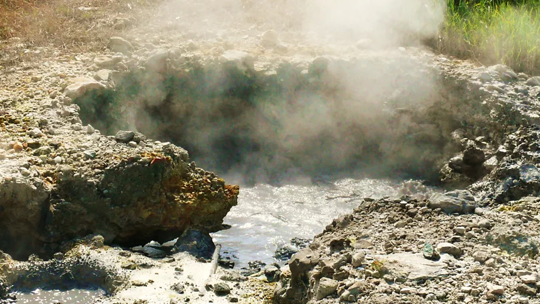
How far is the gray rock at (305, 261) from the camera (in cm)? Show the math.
Opposite edges: (291, 273), (317, 253)
Physical span ≈ 16.5 cm
Span in pixels = √((317 − 291)² + (273 − 253)²) = 33 px
Focal length ≈ 760 px
Distance from the camera = focal length × physical span / span in pixels = 760 × 16.5 / 33 = 380.0 cm
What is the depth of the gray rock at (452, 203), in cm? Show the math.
Opposite edges: (428, 202), (476, 202)
Physical span ≈ 26.9 cm
Span in pixels = 476 − 428 = 48 px
Distance from the camera = focal length × physical span / span in pixels = 760 × 26.9 / 48 = 425.9 cm
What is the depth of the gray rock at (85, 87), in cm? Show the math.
Opposite edges: (63, 94), (100, 82)
Physical span ≈ 26.9 cm
Span in pixels = √((100 − 63)² + (94 − 82)²) = 39 px
Distance from the camera = focal length × physical span / span in pixels = 760 × 26.9 / 39 = 524.2 cm
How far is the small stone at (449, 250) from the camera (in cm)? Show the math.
Opposite edges: (436, 246), (462, 253)
Physical span ≈ 12.7 cm
Span in pixels = √((462 − 436)² + (253 − 246)²) = 27 px
Distance from the camera = focal length × physical span / span in pixels = 760 × 12.7 / 27 = 357.5 cm
